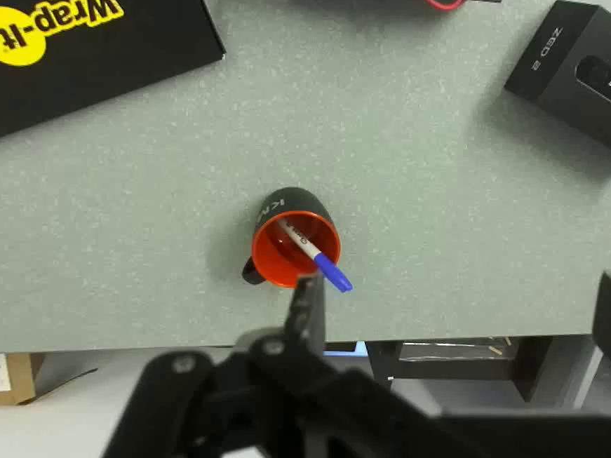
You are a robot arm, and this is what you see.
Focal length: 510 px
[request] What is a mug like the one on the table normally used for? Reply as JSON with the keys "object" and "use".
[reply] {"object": "mug", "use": "holding drinks such as coffee or tea"}
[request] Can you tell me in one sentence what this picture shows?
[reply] Seen from above, a pale grey-green table holds a black cup with an orange-red inside and a blue-capped marker in it, with black boxes near the edges and a blurry dark gripper in the foreground.
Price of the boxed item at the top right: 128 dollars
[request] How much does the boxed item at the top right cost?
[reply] It costs 128 dollars.
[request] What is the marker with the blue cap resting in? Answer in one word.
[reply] Mug
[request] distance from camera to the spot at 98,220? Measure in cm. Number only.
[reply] 58.3
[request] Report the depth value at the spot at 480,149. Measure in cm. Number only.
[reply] 57.3
